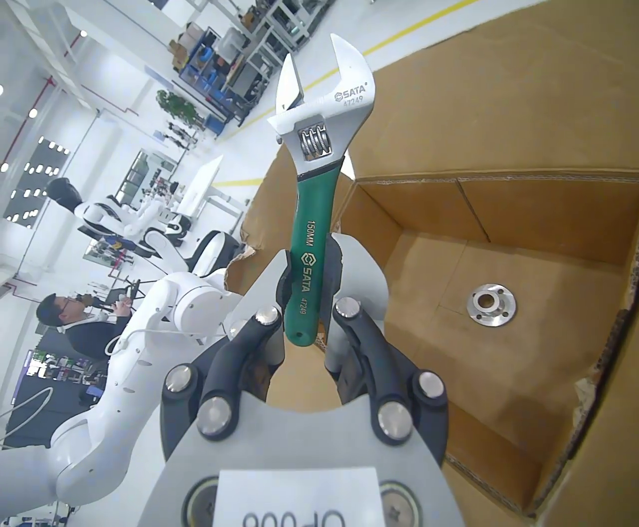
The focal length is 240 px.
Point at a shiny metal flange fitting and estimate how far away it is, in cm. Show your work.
Location: (491, 304)
Opposite edges: (491, 283), (491, 326)
Size in pixels = 326 - 283 = 43 px
Actual size: about 5.7 cm
Depth = focal length * actual size / size in pixels = 240 * 5.7 / 43 = 31.8 cm
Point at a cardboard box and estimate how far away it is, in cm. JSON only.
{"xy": [495, 154], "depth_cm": 19.3}
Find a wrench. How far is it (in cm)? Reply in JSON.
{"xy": [318, 131], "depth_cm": 11.1}
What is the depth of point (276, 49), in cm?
397.1
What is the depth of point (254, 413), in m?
0.060
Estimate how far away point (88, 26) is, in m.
3.438
